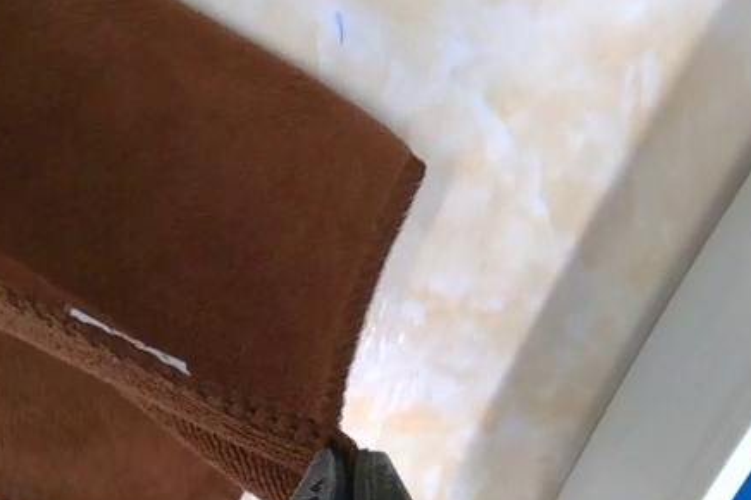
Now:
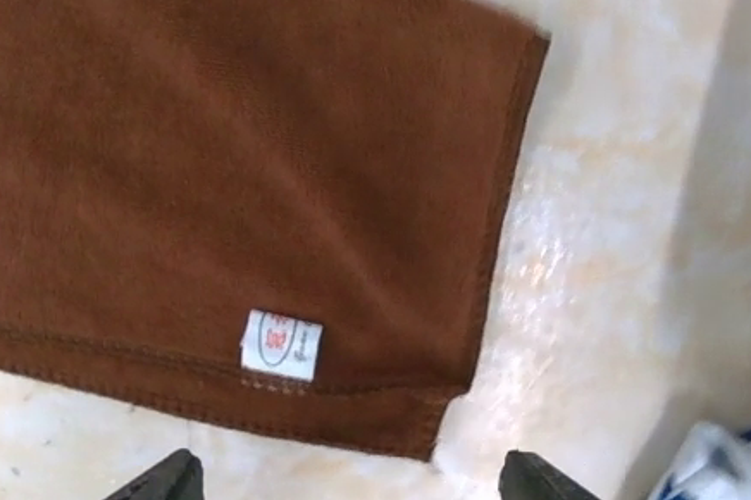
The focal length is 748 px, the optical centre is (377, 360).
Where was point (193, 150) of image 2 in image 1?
[0, 202]
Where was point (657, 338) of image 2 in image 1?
[453, 492]
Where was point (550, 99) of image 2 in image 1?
[415, 248]
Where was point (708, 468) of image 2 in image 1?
out of view
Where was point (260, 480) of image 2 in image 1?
out of view
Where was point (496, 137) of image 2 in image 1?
[354, 276]
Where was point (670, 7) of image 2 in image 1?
[547, 193]
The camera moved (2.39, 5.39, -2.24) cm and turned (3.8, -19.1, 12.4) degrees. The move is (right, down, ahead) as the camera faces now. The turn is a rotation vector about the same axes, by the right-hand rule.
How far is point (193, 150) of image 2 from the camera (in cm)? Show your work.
In image 1: (0, 202)
Lens distortion: small
Corrected for the turn = (0, 202) rotated by (-3.8, 19.1, -12.4) degrees = (260, 317)
Shift in y = 317 - 150 = 167 px
Pixels from centre = 317 - 360 = -43 px
Depth = (focal length * move down - pixels from centre * move ahead) / shift = (748 * 5.39 - (-43) * (-2.24)) / 167 = (4031.72 - 96.32) / 167 = 3935.4 / 167 = 23.6 cm
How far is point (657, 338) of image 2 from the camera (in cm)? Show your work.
In image 1: (453, 492)
Lens distortion: small
Corrected for the turn = (453, 492) rotated by (-3.8, 19.1, -12.4) degrees = (763, 509)
Shift in y = 509 - 338 = 171 px
Pixels from centre = 509 - 360 = 149 px
Depth = (focal length * move down - pixels from centre * move ahead) / shift = (748 * 5.39 - 149 * (-2.24)) / 171 = (4031.72 - (-333.76)) / 171 = 4365.48 / 171 = 25.5 cm
